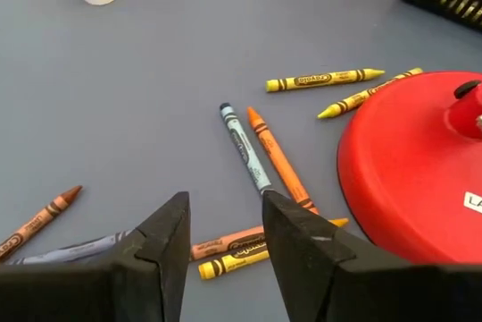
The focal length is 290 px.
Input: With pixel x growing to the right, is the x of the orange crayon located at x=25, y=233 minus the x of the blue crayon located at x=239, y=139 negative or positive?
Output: Negative
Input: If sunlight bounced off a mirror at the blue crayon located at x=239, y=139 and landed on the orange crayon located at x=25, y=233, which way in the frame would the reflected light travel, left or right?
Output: Left
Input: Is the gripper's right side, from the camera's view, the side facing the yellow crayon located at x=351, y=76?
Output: Yes
